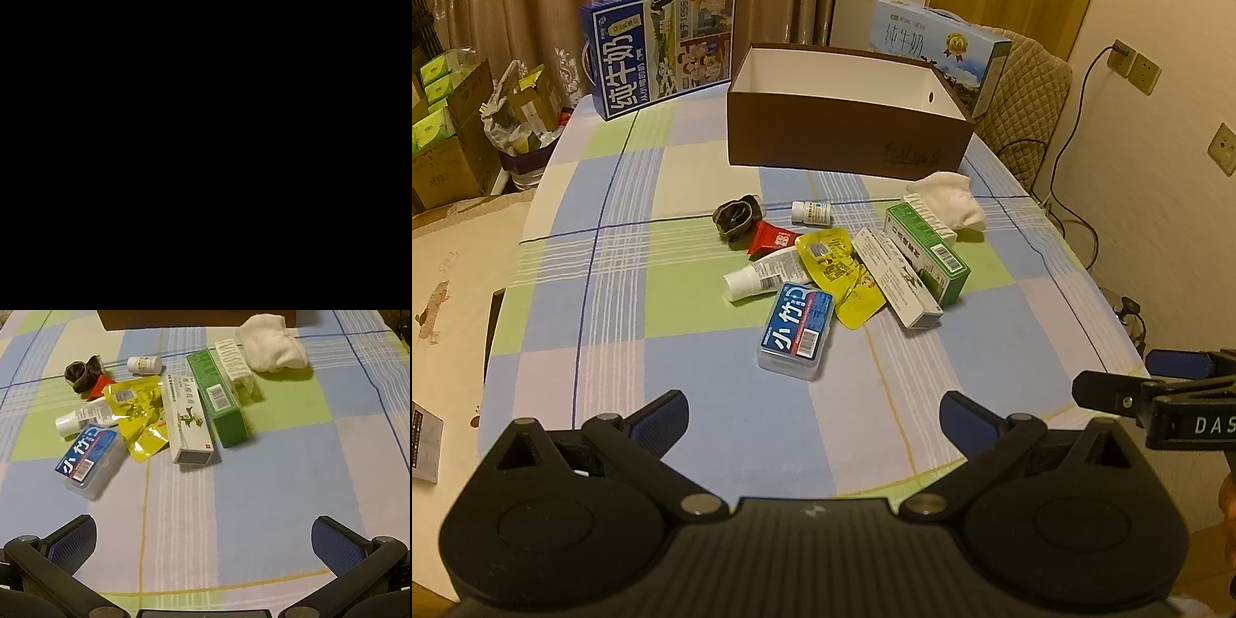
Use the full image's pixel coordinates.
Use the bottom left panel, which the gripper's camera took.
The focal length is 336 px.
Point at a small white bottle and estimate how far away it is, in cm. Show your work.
Position in the image: (143, 364)
Edge pixels: (125, 366), (163, 365)
Size in the image = √((163 - 125)² + (366 - 365)²) = 38 px
Physical size ≈ 5.6 cm
Distance from the camera = focal length × physical size / size in the image = 336 × 5.6 / 38 = 49.5 cm
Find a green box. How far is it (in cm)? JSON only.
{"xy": [218, 398], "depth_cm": 35.7}
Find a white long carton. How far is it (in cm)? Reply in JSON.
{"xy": [189, 420], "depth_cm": 37.5}
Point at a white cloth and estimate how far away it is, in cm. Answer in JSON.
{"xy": [274, 344], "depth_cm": 41.1}
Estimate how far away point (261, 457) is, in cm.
37.1
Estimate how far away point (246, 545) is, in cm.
31.3
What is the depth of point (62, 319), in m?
0.631
